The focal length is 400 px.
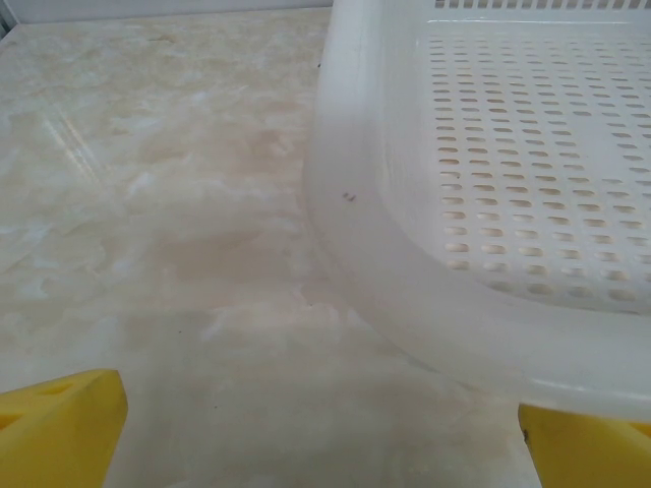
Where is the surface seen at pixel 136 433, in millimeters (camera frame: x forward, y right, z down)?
(144, -66, 68)

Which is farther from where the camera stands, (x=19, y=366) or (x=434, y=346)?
(x=19, y=366)

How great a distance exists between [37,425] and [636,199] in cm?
24.2

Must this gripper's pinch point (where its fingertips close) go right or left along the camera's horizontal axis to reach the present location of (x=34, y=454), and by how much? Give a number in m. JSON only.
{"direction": "left", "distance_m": 0.049}

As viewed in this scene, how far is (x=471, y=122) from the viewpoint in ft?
0.761

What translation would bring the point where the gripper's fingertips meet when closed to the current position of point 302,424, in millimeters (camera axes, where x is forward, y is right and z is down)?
(50, -7, 29)

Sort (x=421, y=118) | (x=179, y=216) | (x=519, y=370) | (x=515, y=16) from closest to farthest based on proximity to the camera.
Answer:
(x=519, y=370), (x=179, y=216), (x=421, y=118), (x=515, y=16)

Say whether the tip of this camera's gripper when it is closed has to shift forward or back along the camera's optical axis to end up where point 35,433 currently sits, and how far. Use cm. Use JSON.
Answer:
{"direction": "back", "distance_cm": 2.7}

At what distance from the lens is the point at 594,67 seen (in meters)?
0.260

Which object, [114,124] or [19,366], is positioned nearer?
[19,366]

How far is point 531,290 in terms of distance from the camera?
0.547ft

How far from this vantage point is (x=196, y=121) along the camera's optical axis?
258 millimetres

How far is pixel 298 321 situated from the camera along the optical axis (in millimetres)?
168

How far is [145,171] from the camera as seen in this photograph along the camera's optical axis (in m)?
0.231

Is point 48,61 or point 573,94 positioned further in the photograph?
point 48,61

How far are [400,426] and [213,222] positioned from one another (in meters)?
0.129

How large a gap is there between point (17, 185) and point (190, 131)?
103 millimetres

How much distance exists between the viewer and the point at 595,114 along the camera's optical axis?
0.759 feet

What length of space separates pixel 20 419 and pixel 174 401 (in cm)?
8.6

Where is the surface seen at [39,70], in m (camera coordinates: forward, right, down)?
(0.310, -0.219, -0.138)

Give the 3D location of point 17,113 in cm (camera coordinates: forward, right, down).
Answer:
(27.5, -20.9, -9.3)

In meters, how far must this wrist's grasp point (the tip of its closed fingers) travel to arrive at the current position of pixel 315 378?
0.062

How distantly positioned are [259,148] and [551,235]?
0.161m

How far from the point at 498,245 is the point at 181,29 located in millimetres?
315

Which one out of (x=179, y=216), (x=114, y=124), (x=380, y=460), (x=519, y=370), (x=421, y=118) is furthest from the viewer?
(x=114, y=124)

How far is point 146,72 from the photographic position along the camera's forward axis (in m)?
0.298

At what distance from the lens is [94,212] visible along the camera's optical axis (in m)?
0.213
